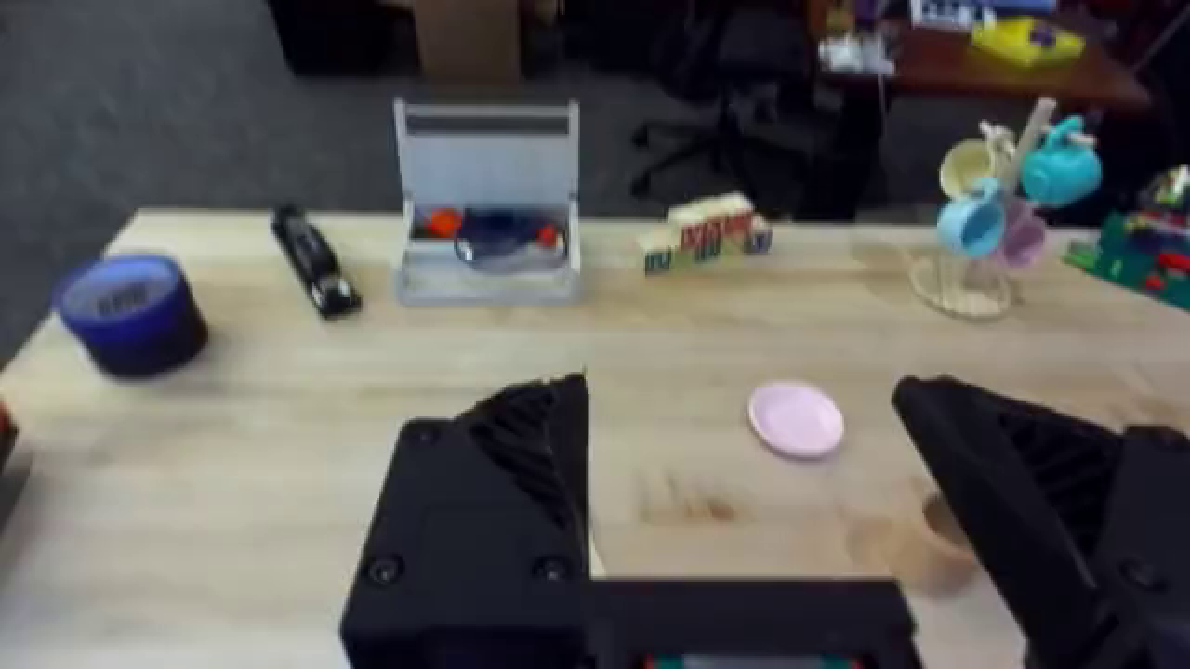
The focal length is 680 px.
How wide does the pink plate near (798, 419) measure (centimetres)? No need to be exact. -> 8 centimetres
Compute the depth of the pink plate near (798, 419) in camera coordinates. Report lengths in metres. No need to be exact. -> 0.58 metres
